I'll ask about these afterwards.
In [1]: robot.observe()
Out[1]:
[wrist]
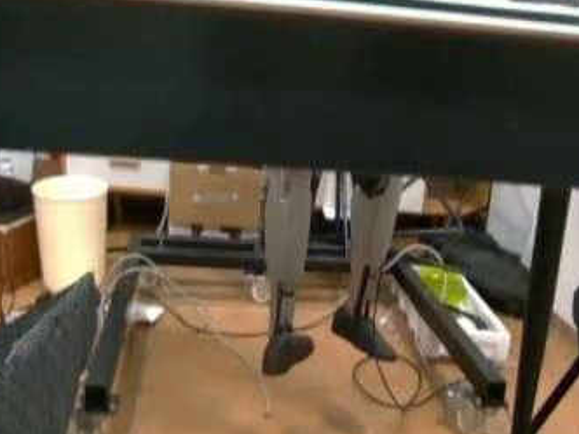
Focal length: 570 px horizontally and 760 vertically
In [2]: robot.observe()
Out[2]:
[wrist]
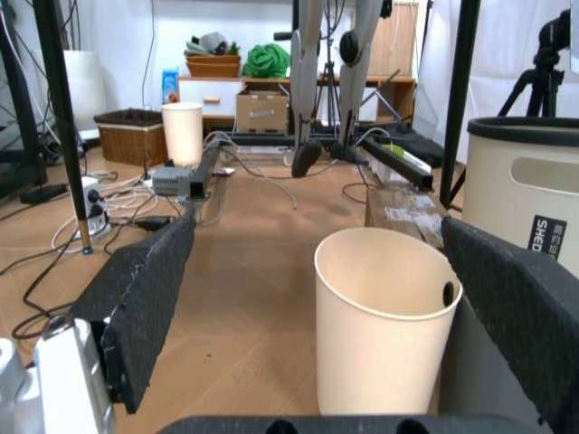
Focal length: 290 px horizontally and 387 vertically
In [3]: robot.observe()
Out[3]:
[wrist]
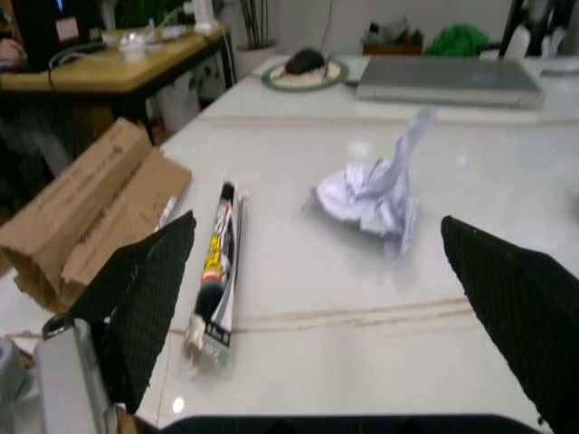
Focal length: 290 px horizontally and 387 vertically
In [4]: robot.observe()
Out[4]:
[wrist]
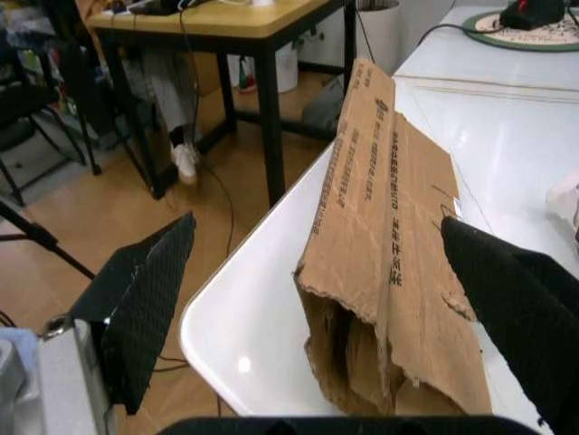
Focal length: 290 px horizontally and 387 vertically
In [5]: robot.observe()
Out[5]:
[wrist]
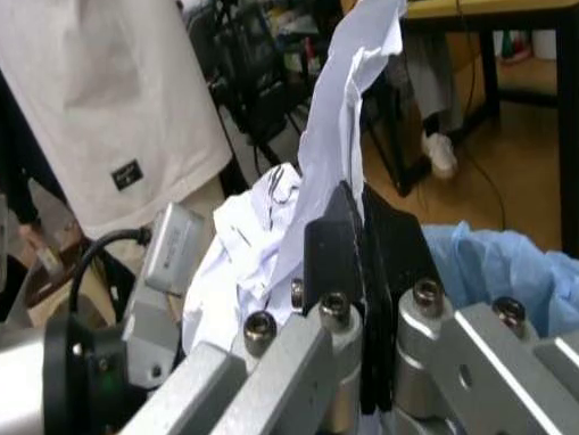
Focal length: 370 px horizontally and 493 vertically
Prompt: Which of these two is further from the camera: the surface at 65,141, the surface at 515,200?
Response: The surface at 515,200

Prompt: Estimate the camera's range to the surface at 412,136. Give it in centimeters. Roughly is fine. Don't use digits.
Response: Two hundred seven centimetres

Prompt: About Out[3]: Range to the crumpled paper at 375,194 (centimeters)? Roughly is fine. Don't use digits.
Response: Thirty-two centimetres

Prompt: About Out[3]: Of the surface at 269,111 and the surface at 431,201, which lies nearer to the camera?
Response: The surface at 431,201

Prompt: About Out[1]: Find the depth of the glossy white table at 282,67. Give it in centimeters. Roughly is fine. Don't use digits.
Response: Nineteen centimetres

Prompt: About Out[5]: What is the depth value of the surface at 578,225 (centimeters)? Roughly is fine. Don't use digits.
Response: One hundred four centimetres

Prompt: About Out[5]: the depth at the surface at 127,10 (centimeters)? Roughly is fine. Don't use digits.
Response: Sixty-three centimetres

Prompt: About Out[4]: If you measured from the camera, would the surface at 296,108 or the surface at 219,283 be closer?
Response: The surface at 219,283

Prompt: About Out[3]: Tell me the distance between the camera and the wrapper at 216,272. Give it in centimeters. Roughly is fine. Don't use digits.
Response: Twenty-six centimetres

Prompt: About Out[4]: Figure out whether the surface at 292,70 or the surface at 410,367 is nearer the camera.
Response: The surface at 410,367

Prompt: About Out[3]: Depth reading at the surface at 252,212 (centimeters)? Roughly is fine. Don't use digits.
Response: Thirty-four centimetres

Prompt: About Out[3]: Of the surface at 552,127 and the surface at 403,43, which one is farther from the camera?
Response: The surface at 403,43

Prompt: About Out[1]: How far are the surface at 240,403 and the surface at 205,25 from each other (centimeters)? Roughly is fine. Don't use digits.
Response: One hundred forty centimetres

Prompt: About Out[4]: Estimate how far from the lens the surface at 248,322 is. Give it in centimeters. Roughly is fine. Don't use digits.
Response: Eighteen centimetres

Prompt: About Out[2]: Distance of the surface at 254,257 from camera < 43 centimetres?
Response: No

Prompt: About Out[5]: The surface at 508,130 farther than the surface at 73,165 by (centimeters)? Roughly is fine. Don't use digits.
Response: One hundred twenty-two centimetres

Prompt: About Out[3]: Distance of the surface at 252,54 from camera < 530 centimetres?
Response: Yes

